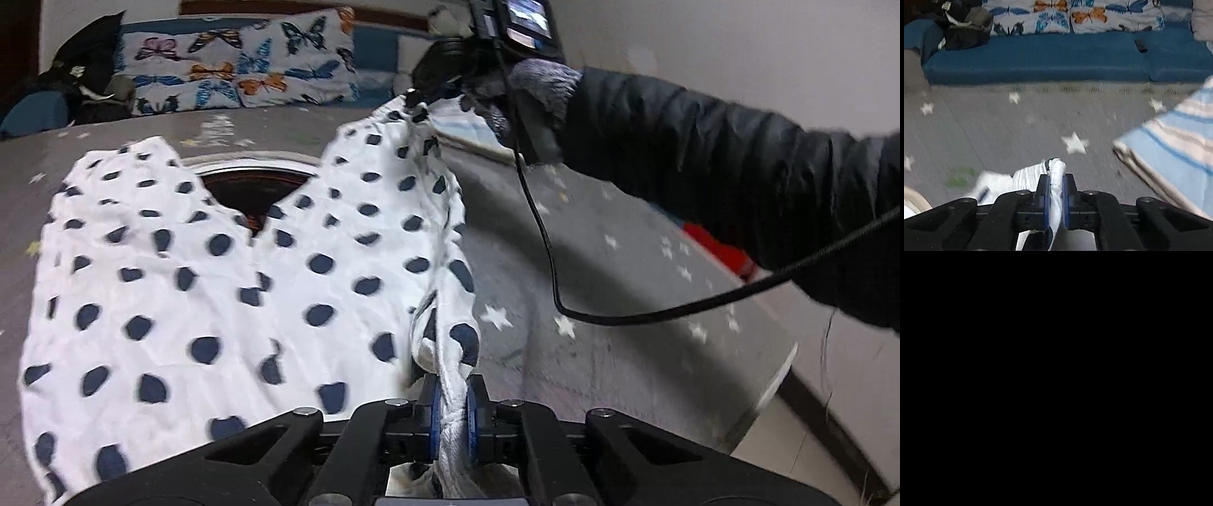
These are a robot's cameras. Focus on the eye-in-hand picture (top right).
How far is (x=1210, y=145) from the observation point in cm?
22.2

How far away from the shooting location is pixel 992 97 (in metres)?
0.37

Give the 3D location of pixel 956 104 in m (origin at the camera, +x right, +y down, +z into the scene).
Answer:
(-0.151, -0.031, 0.362)

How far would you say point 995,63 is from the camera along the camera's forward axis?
46.74 inches

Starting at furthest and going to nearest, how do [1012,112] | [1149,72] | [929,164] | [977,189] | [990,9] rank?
[990,9], [1149,72], [1012,112], [929,164], [977,189]

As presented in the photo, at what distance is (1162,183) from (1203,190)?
0.04m

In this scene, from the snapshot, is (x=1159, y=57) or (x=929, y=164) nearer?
(x=929, y=164)

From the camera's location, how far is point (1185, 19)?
1.52 metres

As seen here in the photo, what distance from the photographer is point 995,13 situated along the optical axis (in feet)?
4.88

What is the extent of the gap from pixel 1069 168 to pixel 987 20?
137.8 cm

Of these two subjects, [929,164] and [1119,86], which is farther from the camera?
[1119,86]

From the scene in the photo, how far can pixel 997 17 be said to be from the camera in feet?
4.84

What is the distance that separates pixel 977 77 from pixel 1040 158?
3.284 ft

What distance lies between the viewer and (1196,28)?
1.44m

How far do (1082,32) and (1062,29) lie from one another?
0.385ft

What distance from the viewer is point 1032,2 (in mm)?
1489

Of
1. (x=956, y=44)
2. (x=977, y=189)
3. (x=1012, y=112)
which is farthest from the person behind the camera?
(x=956, y=44)

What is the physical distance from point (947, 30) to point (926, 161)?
1.28 metres

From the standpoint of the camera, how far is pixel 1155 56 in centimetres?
120.0

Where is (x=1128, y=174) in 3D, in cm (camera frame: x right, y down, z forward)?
(7.1, 5.0, 25.5)

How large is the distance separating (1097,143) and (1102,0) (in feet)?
4.68

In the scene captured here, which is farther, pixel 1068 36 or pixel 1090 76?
pixel 1068 36

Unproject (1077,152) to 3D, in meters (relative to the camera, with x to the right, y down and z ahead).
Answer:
(0.020, 0.029, 0.282)
